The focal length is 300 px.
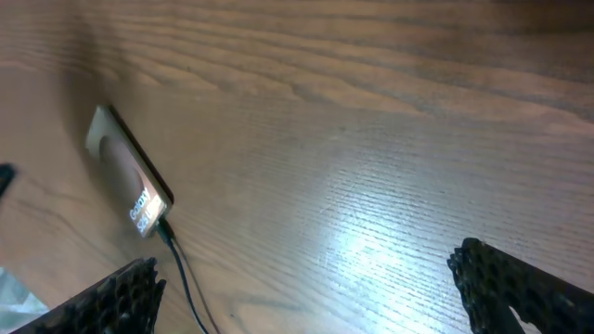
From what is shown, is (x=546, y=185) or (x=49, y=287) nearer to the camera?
(x=546, y=185)

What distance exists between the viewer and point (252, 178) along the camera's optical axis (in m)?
0.274

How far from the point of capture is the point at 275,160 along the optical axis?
0.259 metres

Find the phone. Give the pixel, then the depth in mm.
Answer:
(130, 181), 357 mm

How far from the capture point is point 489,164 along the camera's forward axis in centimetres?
18.1

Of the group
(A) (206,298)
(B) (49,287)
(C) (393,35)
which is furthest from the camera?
(B) (49,287)

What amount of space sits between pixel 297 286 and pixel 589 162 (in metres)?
0.217

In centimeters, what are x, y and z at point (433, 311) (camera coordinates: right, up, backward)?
(9.8, -10.2, -21.0)

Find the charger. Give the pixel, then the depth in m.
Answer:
(181, 273), 0.344 m

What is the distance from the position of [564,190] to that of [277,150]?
0.189 m

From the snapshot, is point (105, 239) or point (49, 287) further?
point (49, 287)

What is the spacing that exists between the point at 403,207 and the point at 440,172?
0.035m

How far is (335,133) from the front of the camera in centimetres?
22.7

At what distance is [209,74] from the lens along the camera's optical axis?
282 mm

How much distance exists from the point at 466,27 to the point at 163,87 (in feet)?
0.910

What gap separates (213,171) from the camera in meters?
0.298

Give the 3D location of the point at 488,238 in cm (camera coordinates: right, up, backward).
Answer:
(12.1, -4.6, -18.6)

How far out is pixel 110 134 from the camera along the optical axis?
1.182 ft

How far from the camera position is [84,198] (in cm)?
43.6
